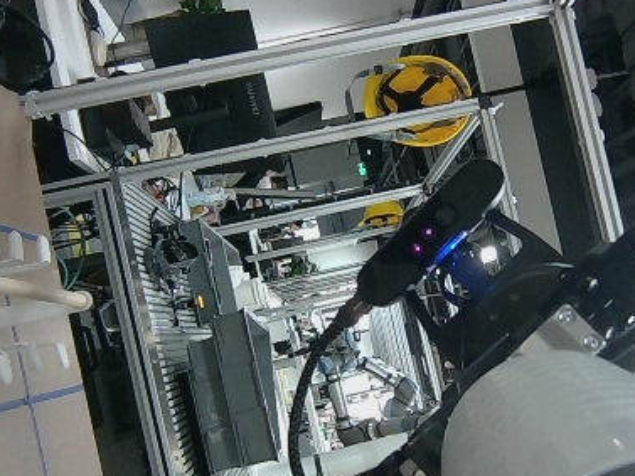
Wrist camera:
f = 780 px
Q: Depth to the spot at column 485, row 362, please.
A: 313 millimeters
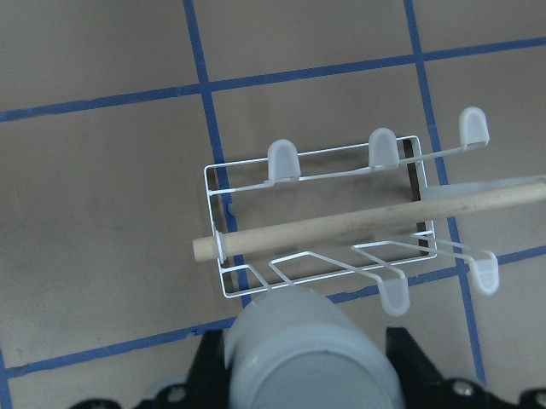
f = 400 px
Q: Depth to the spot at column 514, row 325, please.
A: 448 millimeters
